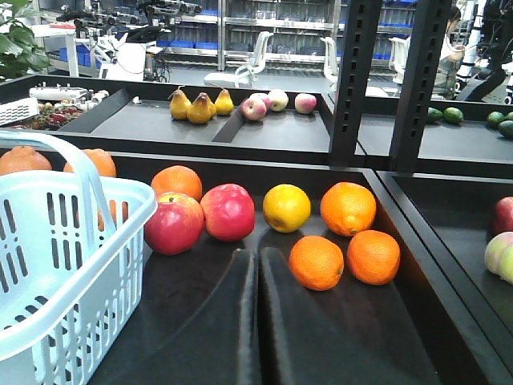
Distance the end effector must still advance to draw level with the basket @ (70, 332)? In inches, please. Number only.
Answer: 5.9
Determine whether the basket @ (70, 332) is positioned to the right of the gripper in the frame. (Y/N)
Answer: N
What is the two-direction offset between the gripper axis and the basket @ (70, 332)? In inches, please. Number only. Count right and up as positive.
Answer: (-5.6, -6.0)
